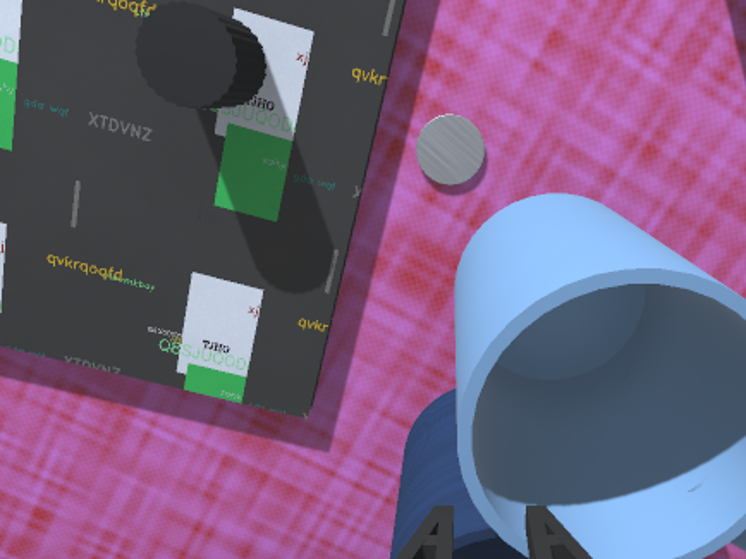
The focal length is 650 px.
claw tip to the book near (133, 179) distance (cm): 16.2
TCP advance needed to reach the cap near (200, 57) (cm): 7.5
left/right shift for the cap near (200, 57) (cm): 7.5 to the left
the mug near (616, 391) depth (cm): 21.8
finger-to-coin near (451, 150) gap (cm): 13.0
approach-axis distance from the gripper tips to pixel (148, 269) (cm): 10.5
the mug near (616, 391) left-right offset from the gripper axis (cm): 4.6 to the right
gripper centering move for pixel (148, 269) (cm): 11.1 to the left / 2.5 up
